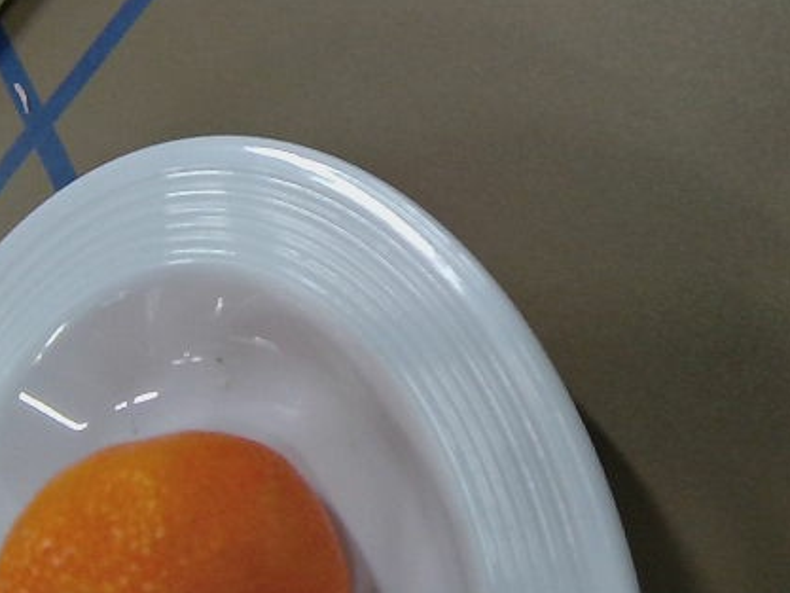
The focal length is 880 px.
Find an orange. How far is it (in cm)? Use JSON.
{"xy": [175, 546], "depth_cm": 15.5}
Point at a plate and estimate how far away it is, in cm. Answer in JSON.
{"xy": [233, 285], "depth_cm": 18.6}
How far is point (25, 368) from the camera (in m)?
0.21
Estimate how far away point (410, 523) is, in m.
0.17
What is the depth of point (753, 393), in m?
0.16
